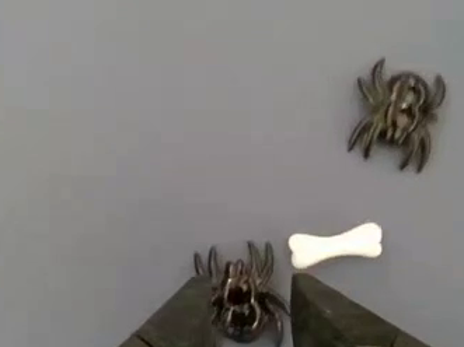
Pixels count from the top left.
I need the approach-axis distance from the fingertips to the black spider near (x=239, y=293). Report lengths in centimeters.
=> About 1.5 centimeters, forward only.
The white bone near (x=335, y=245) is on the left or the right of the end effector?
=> Right!
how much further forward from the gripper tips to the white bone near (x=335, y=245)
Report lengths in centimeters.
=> 2.1 centimeters or so.
